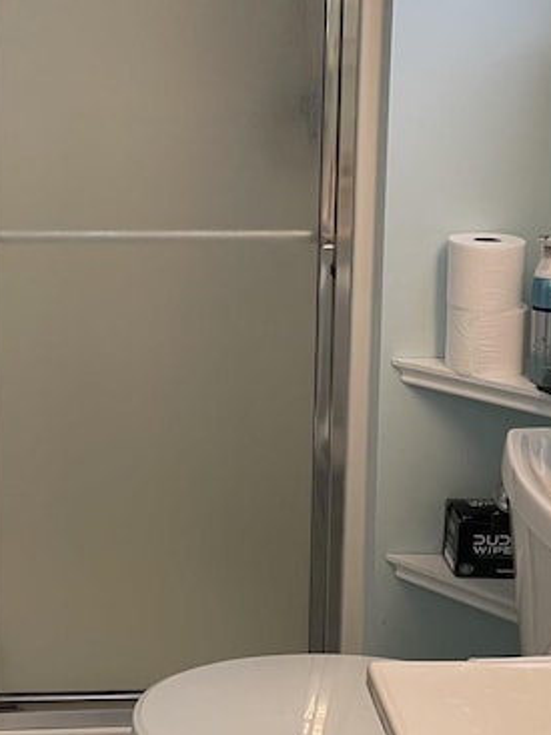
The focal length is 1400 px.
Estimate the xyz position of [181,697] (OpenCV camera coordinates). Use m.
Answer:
(-0.12, 0.41, 1.81)

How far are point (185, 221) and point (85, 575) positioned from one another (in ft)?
2.01

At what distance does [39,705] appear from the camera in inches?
93.1

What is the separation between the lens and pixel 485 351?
6.87 feet

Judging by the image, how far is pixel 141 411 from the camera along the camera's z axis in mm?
2262

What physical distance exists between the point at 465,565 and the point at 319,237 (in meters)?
0.55

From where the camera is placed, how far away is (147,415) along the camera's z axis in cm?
227

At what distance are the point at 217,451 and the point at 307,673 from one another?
20.0 inches

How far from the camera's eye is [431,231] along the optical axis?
2.16 metres

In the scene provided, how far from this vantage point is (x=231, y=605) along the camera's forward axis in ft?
7.79

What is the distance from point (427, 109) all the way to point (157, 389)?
0.62m

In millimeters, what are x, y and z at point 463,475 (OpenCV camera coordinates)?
(293, 167, 2242)

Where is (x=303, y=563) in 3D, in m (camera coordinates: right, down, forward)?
(0.04, 0.32, 2.37)

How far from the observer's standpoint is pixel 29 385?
2226 mm

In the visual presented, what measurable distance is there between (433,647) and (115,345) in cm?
70

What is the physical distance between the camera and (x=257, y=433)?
2.29 meters

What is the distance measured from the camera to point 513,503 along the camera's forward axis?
1674 mm

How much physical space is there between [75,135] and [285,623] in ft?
2.92
